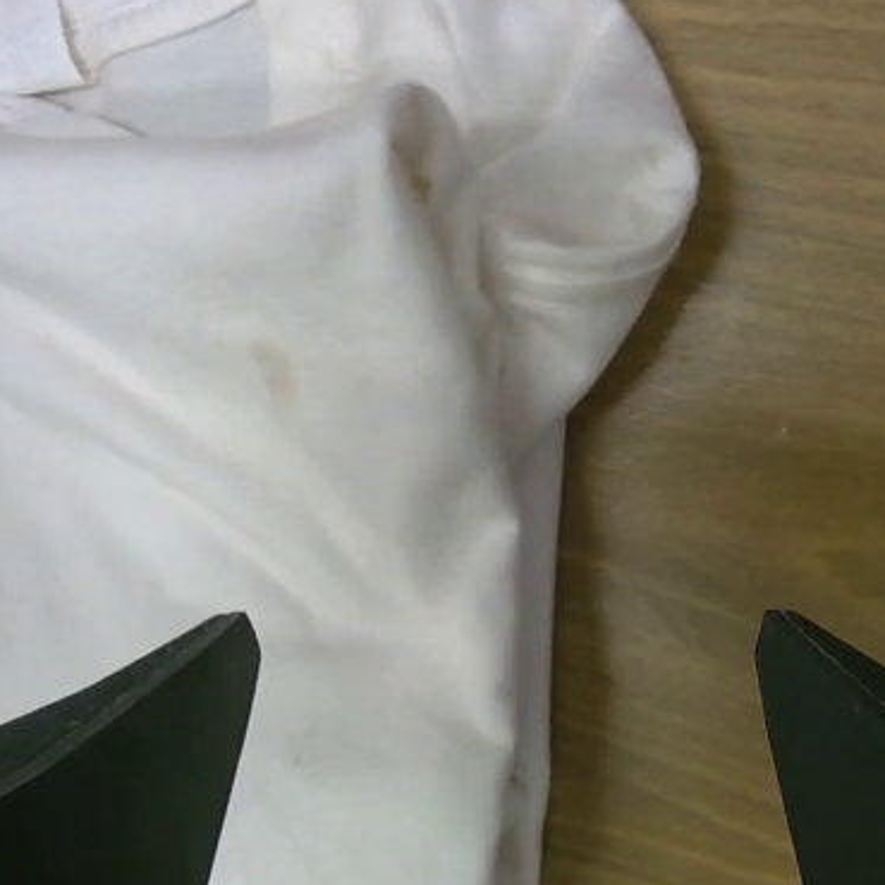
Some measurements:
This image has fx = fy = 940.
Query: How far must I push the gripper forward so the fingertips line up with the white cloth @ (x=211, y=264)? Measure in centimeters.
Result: 7.1 centimeters.
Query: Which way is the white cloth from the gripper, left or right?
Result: Left.
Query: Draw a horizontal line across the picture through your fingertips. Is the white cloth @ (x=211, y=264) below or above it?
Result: Above.
